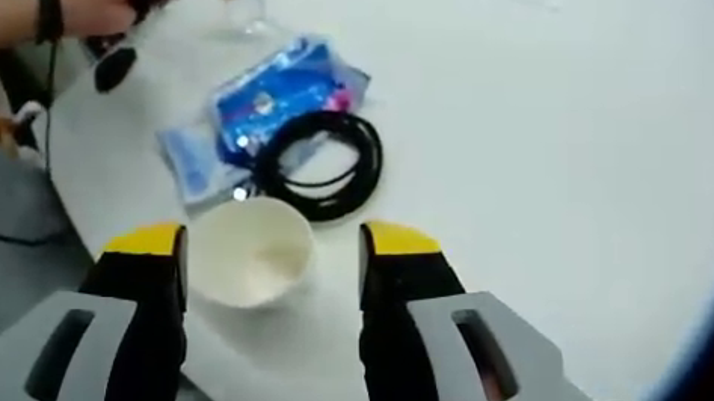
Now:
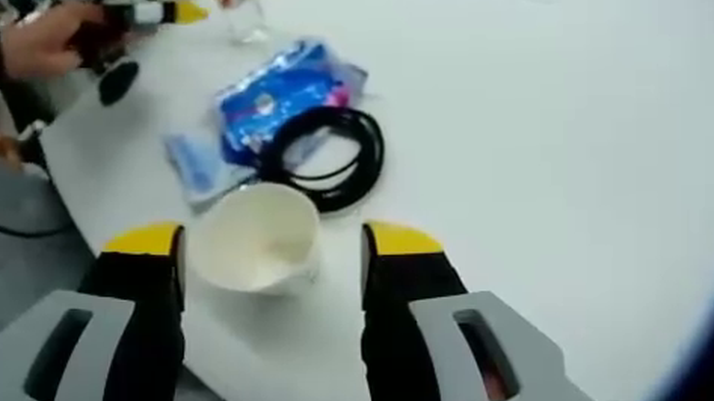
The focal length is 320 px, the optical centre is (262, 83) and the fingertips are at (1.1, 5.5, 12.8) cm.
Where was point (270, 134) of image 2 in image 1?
[268, 137]
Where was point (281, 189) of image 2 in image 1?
[274, 204]
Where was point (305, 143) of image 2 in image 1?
[303, 148]
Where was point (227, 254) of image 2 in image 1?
[221, 267]
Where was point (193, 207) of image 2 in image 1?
[188, 208]
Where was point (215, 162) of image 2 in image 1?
[210, 161]
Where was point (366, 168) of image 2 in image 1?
[363, 177]
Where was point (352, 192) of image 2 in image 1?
[348, 201]
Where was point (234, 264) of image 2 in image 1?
[227, 278]
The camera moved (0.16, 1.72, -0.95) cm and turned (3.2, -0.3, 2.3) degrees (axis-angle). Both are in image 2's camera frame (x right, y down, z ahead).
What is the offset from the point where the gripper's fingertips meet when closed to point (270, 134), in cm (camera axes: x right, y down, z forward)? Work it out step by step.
In image 1: (268, 137)
Lens distortion: small
Without the rotation = (268, 137) rotated by (-3.2, 0.3, -2.3) degrees = (272, 155)
Parallax in y = 155 - 134 = 21 px
Pixels from centre = 155 - 83 = 72 px
Depth = (focal length × move down - pixels from centre × move ahead) / parallax = (320 × 1.72 - 72 × (-0.95)) / 21 = (550.4 - (-68.4)) / 21 = 618.8 / 21 = 29.5 cm
Right of the camera = (x - centre x) × depth / focal length = (270 - 262) × 29.5 / 320 = 0.7 cm
Down from the camera = (y - centre y) × depth / focal length = (134 - 83) × 29.5 / 320 = 4.7 cm
Offset = (right, down, depth) - fingertips = (0.7, 4.7, 29.5) - (1.1, 5.5, 12.8) = (-0.4, -0.8, 16.7) cm
Between the fingers? no
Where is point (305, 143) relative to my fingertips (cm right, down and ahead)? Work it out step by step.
In image 1: (303, 148)
Lens distortion: small
Without the rotation = (303, 148) rotated by (-3.2, 0.3, -2.3) degrees = (308, 165)
Parallax in y = 165 - 143 = 22 px
Pixels from centre = 165 - 83 = 82 px
Depth = (focal length × move down - pixels from centre × move ahead) / parallax = (320 × 1.72 - 82 × (-0.95)) / 22 = (550.4 - (-77.9)) / 22 = 628.3 / 22 = 28.6 cm
Right of the camera ≈ 3.9 cm
Down from the camera ≈ 5.5 cm
Offset = (right, down, depth) - fingertips = (3.9, 5.5, 28.6) - (1.1, 5.5, 12.8) = (2.8, 0.0, 15.8) cm
Between the fingers? no
